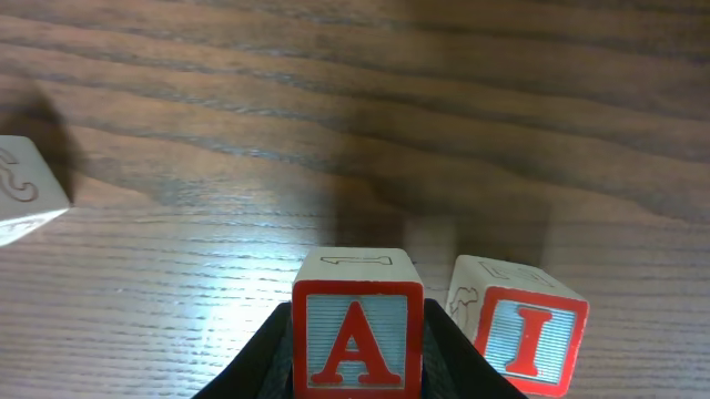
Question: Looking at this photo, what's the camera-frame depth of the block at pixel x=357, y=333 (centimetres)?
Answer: 7.7

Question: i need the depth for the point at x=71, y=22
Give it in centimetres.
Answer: 12.3

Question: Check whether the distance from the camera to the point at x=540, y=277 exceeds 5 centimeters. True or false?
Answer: true

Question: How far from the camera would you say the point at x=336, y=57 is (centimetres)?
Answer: 12.2

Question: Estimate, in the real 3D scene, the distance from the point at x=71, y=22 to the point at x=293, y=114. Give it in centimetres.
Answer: 8.3

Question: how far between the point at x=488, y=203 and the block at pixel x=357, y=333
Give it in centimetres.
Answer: 7.3

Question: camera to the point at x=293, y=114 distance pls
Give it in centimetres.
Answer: 12.5

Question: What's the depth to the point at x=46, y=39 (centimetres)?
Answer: 12.4

